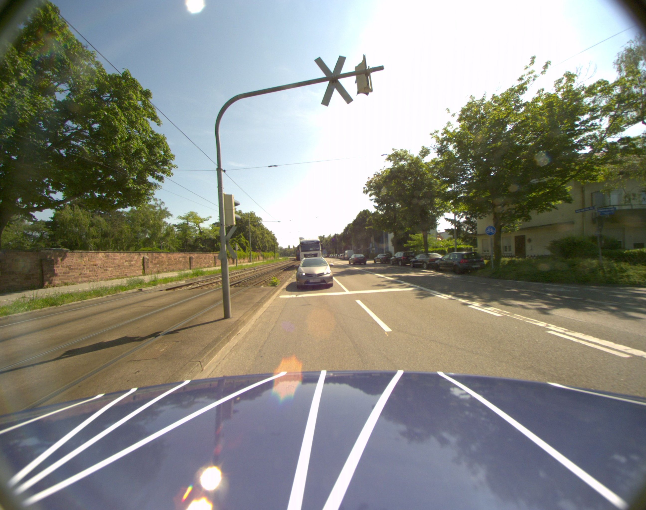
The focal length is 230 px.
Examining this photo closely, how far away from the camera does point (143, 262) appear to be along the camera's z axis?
1899 centimetres

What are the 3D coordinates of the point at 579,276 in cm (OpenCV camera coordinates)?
(1159, 84, 1031)

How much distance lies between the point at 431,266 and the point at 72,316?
21.1 m

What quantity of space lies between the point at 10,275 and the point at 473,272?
2506cm

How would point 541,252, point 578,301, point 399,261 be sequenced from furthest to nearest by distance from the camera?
point 399,261 > point 541,252 > point 578,301

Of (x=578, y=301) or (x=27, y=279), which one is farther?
(x=27, y=279)

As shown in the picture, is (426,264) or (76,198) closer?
(76,198)

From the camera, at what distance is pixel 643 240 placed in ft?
53.7

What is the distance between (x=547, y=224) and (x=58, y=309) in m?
30.1

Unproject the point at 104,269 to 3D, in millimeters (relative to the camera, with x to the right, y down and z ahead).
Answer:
(-15105, 809, 15566)

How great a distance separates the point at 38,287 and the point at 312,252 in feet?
64.1

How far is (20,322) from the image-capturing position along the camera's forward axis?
627 centimetres

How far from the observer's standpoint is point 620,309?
575 centimetres

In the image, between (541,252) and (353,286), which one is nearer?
(353,286)

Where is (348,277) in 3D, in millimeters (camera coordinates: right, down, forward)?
(1618, 1338, 15208)

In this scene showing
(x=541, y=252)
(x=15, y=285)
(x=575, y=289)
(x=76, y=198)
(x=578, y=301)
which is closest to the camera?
(x=578, y=301)

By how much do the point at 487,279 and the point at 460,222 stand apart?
3600 centimetres

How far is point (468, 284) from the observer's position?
10761 mm

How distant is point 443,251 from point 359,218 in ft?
116

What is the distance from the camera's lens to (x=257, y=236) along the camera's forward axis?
68.8 m

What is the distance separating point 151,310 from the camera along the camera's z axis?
23.6ft

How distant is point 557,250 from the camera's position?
15.2 meters

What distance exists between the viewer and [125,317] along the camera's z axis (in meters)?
6.39
